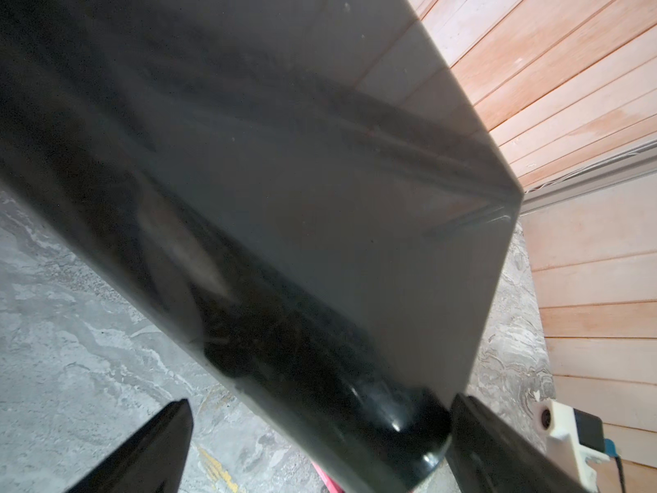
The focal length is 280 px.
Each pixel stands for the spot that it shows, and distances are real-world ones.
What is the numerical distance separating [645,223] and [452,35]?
0.480m

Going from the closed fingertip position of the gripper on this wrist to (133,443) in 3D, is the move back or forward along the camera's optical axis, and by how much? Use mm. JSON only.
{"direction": "back", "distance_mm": 24}

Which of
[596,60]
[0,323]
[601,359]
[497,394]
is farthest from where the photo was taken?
[601,359]

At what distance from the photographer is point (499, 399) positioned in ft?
1.364

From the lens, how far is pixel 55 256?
0.608ft

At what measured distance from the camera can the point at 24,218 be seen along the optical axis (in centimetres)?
18.1

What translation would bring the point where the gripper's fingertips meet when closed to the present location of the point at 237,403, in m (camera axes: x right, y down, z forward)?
(-0.074, 0.071, 0.132)

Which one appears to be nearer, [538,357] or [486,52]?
[486,52]

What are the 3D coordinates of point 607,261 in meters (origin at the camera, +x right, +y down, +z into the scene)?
(0.495, 0.025, 0.501)

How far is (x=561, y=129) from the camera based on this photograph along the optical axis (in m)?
0.401

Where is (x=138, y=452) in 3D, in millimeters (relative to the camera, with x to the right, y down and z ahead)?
(-49, 50, 69)

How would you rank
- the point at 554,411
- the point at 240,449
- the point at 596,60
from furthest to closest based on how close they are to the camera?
the point at 596,60 → the point at 554,411 → the point at 240,449

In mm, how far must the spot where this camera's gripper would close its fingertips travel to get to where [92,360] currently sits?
186

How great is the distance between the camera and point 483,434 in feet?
0.243

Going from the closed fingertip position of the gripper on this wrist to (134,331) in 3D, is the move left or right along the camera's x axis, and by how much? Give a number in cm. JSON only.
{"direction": "left", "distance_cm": 14.2}

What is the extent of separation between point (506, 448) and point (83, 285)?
0.250 m

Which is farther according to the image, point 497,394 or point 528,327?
point 528,327

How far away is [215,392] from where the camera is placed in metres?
0.219

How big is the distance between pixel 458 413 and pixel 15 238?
0.886 ft

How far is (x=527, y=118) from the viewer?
0.374m

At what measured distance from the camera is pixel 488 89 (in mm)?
322

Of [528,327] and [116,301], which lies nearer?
[116,301]

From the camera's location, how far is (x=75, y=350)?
0.595 feet

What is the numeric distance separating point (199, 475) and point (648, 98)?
621 millimetres

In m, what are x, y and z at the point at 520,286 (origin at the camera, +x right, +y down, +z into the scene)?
(0.355, 0.069, 0.518)

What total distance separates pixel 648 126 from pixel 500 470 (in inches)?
22.86
